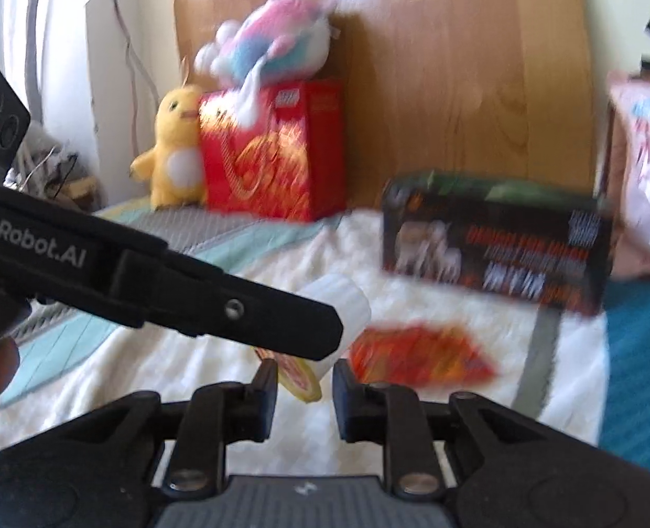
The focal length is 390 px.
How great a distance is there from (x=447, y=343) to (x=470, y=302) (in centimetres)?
7.5

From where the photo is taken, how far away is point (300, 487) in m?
0.06

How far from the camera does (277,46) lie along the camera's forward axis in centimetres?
42.9

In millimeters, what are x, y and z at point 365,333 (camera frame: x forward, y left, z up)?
(249, -26, -45)

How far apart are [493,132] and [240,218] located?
367 mm

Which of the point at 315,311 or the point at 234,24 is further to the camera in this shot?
the point at 234,24

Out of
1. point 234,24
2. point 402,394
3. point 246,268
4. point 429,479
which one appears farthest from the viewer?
point 234,24

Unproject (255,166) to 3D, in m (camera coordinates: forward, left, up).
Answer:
(0.552, 0.100, 0.142)

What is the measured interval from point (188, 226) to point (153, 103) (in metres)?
0.49

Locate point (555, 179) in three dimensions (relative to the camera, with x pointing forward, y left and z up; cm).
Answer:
(43.6, -29.9, 11.1)

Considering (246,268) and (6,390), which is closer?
(6,390)

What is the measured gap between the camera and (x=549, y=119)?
0.40 metres

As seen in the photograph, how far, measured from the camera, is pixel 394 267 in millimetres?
353

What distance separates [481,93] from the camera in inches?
17.26

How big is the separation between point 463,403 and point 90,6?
1.01 meters

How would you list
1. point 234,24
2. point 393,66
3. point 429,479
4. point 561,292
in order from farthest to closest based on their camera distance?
point 234,24 → point 393,66 → point 561,292 → point 429,479

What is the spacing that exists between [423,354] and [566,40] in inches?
16.19

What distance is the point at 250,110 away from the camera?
45.9cm

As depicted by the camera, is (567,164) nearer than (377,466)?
No

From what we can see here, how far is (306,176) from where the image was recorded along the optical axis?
1.692 feet

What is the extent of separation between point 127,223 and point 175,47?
435 mm

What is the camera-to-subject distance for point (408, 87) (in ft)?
1.62

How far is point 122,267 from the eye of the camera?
7.6 centimetres
